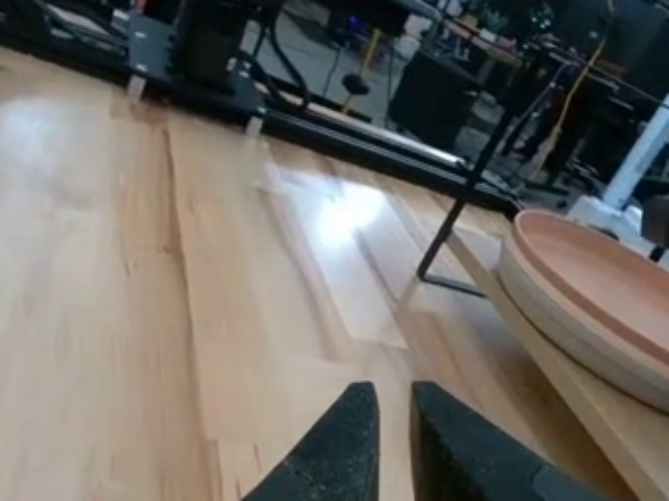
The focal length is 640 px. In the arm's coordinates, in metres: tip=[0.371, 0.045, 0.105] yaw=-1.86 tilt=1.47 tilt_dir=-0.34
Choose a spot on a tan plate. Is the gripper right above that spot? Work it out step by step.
Tan plate: pixel (640, 300)
Spot straight below the gripper: below the image
Error right in the image ≈ 0.242 m
Error up in the image ≈ 0.310 m
Image right, in the arm's axes = (cos(yaw), sin(yaw)) = (cos(-1.86), sin(-1.86)) = (-0.285, -0.958)
Image up, in the arm's axes = (-sin(yaw), cos(yaw)) = (0.958, -0.285)
Move = error right × image right + error up × image up = 0.242 × (-0.285, -0.958) + 0.310 × (0.958, -0.285) = (0.228, -0.320) m
Goal = tip + move = (0.371, 0.045) + (0.228, -0.320) = (0.599, -0.275) m
Length of the move = √(0.228² + (-0.320)²) = 0.393 m
Lined up (within 0.02 m)? 0.393 ≥ 0.02, so no
